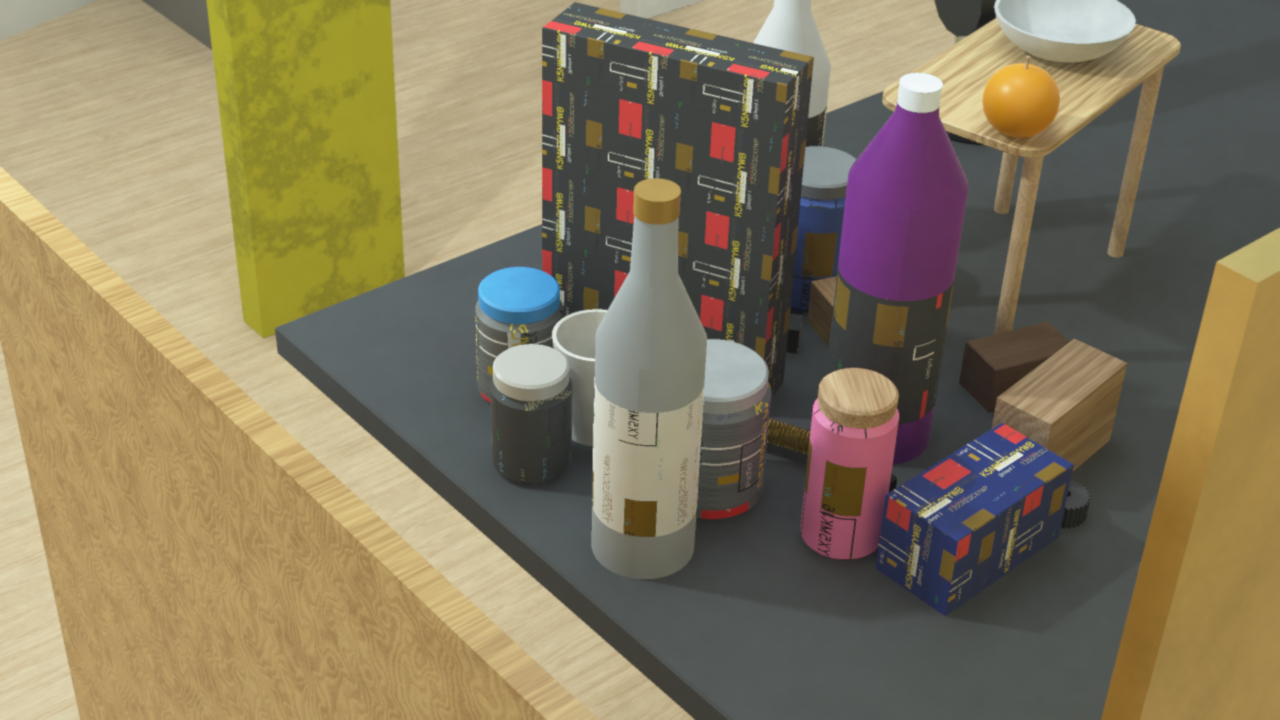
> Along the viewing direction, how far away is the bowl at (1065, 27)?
1.59 meters.
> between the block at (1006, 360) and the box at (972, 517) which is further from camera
The block.
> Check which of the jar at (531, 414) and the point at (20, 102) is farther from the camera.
The point at (20, 102).
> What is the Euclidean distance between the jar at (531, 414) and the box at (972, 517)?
0.33 meters.
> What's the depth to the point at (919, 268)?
1.32 meters.
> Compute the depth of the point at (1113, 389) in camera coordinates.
1.42 meters.
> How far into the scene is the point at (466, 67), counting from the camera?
3.64 meters.
